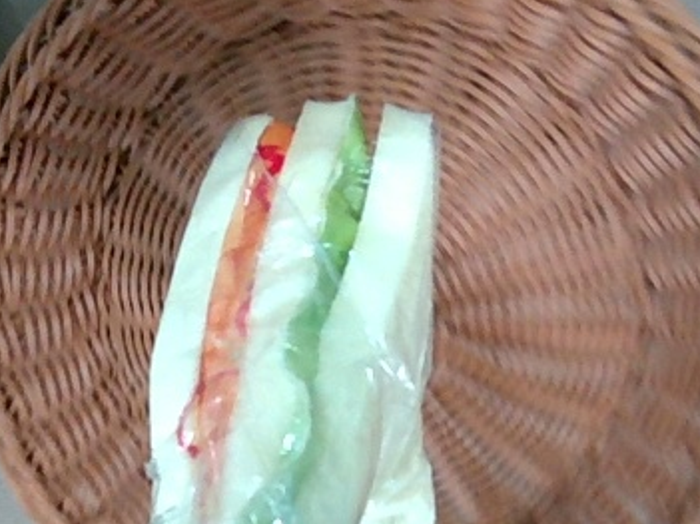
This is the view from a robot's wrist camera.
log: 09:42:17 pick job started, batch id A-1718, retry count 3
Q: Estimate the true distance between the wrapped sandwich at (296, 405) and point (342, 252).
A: 4 centimeters.
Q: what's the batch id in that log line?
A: the batch id is A-1718.
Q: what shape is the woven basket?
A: the basket looks round.
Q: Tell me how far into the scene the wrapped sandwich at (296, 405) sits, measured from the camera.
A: 13 centimeters.
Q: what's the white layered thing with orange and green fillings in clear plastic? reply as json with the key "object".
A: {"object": "sandwich"}
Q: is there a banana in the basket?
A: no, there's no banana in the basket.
